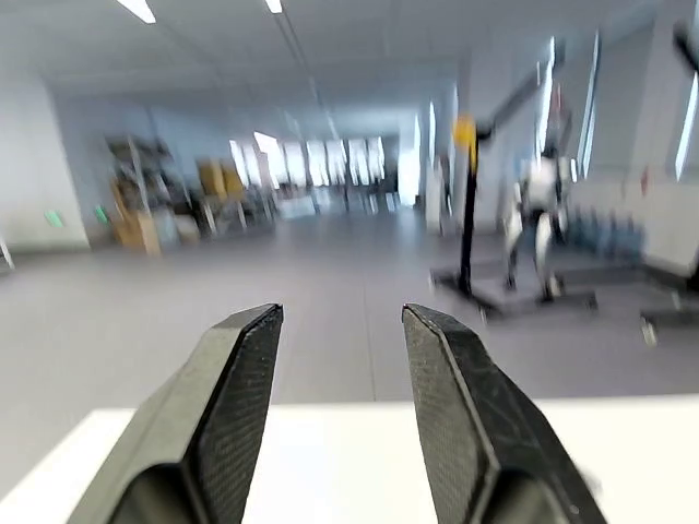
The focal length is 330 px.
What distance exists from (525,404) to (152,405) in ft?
0.21

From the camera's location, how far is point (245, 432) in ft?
0.23

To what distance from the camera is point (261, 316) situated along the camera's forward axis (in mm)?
83

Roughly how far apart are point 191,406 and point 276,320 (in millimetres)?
38

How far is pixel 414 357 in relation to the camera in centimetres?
9.0

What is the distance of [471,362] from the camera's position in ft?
0.22

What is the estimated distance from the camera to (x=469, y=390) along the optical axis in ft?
0.20

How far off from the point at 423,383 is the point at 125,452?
0.202ft

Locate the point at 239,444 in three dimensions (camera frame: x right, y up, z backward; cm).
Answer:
(-2.2, -3.2, -6.8)

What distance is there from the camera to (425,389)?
80mm

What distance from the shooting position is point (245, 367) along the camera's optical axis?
0.07m

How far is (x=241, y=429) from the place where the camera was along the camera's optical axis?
2.72 inches

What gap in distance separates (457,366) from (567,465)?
0.02 meters

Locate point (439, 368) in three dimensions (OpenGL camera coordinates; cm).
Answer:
(1.9, -1.8, -7.1)

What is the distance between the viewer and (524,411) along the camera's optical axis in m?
0.06

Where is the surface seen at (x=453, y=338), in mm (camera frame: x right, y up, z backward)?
(23, -12, -72)
